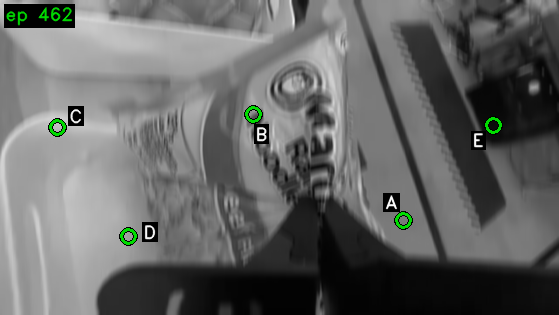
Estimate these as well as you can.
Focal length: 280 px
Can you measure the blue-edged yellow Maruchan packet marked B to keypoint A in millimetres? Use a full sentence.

The distance separating the blue-edged yellow Maruchan packet marked B and keypoint A is roughly 1598 millimetres.

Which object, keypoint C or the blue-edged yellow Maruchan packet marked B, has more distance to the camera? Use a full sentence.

Of keypoint C and the blue-edged yellow Maruchan packet marked B, the one with the larger depth is keypoint C.

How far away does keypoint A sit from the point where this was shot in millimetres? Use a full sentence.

From the lens, keypoint A is about 1526 millimetres away.

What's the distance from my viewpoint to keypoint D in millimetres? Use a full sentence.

From where the picture was taken, keypoint D is about 207 millimetres away.

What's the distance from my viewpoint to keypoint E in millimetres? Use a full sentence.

As far as I can tell, keypoint E is 2091 millimetres from the camera.

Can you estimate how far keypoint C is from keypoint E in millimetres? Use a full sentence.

The 3D distance between keypoint E and keypoint C comes to 2579 millimetres.

